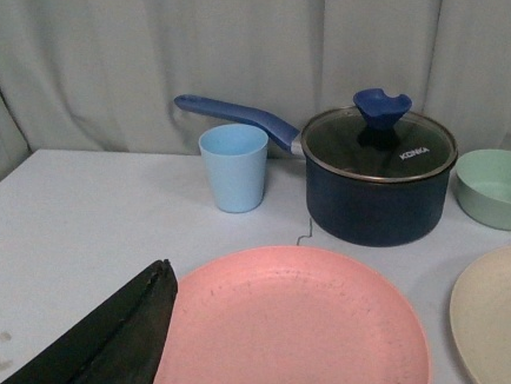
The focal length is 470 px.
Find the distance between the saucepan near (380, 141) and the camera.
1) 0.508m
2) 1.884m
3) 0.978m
1
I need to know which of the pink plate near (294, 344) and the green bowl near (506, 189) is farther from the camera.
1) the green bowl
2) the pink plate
1
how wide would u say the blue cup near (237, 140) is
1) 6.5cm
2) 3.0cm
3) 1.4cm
1
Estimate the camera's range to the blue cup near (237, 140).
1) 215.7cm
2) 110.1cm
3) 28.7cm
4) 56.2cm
4
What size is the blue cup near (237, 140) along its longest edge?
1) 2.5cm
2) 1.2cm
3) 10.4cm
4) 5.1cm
3
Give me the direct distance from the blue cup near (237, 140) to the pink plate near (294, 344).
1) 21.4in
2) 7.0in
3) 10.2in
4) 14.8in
3
